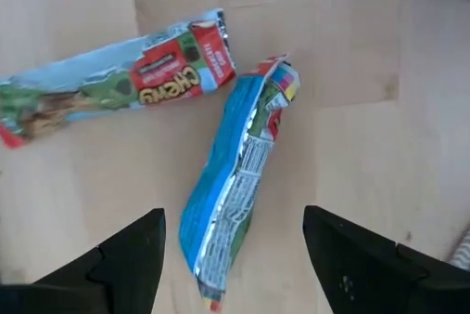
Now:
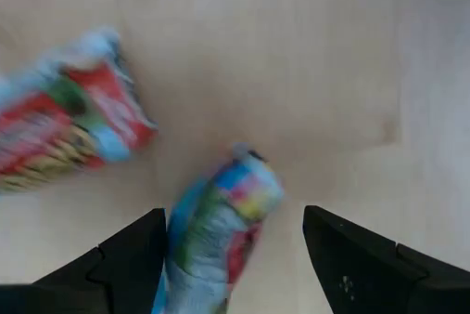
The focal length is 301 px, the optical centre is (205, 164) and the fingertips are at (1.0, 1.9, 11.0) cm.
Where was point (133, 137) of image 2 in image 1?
[222, 76]
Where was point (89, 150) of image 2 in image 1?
[195, 82]
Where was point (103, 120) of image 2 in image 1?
[206, 64]
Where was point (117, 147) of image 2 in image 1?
[211, 82]
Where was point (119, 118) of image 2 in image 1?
[216, 63]
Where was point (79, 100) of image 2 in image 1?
[195, 49]
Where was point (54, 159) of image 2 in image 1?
[176, 85]
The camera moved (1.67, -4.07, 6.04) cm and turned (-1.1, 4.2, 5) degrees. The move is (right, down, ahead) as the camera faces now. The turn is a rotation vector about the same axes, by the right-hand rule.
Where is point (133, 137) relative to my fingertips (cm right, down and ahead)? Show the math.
Match in image 1: (222, 76)
Lens distortion: small
With the camera's turn undone = (222, 76) rotated by (1.1, -4.2, -5) degrees = (192, 70)
Shift in y = 70 − 137 = -67 px
Pixels from centre = 70 − 164 = -94 px
Depth = (focal length × move down − pixels from centre × move ahead) / shift = (301 × (-4.07) − (-94) × 6.04) / (-67) = (-1225.07 − (-567.76)) / (-67) = -657.31 / (-67) = 9.8 cm
Right of the camera = (x − centre x) × depth / focal length = (133 − 205) × 9.8 / 301 = -2.3 cm
Down from the camera = (y − centre y) × depth / focal length = (137 − 164) × 9.8 / 301 = -0.9 cm
Offset = (right, down, depth) − fingertips = (-2.3, -0.9, 9.8) − (1.0, 1.9, 11.0) = (-3.3, -2.8, -1.2) cm
Would the fingertips close on that exact spot? no
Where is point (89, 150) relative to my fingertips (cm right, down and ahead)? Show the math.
Match in image 1: (195, 82)
Lens distortion: small
With the camera's turn undone = (195, 82) rotated by (1.1, -4.2, -5) degrees = (165, 77)
Shift in x = 165 − 89 = 76 px
Pixels from centre = 165 − 205 = -40 px
Depth = (focal length × move right − pixels from centre × move ahead) / shift = (301 × 1.67 − (-40) × 6.04) / 76 = (502.67 − (-241.6)) / 76 = 744.27 / 76 = 9.8 cm
Right of the camera = (x − centre x) × depth / focal length = (89 − 205) × 9.8 / 301 = -3.8 cm
Down from the camera = (y − centre y) × depth / focal length = (150 − 164) × 9.8 / 301 = -0.5 cm
Offset = (right, down, depth) − fingertips = (-3.8, -0.5, 9.8) − (1.0, 1.9, 11.0) = (-4.8, -2.4, -1.2) cm
Would the fingertips close on that exact spot? no
